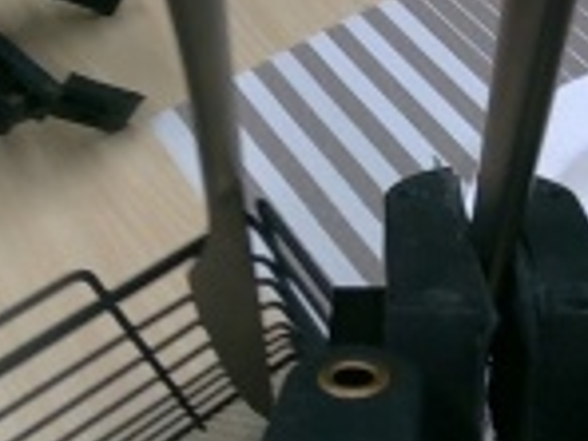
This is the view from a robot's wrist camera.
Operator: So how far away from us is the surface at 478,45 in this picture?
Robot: approximately 44 centimetres
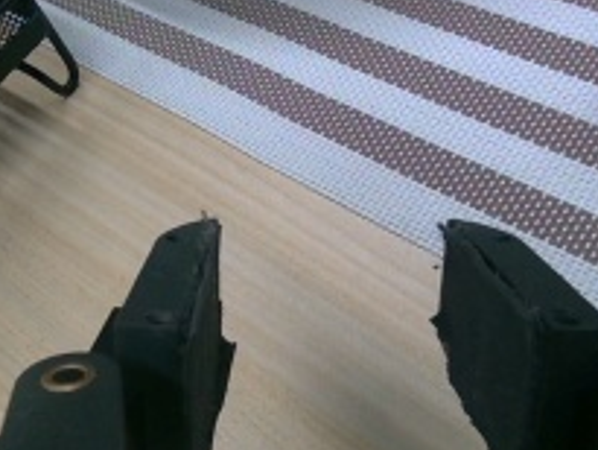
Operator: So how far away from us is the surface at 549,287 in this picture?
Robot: approximately 8 centimetres
